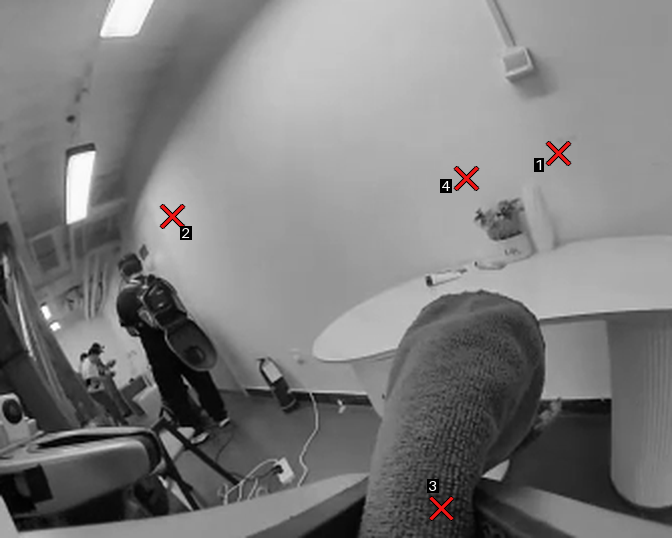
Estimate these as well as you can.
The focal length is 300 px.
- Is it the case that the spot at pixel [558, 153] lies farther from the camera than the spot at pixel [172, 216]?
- Nope
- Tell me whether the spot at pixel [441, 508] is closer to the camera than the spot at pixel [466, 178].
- Yep
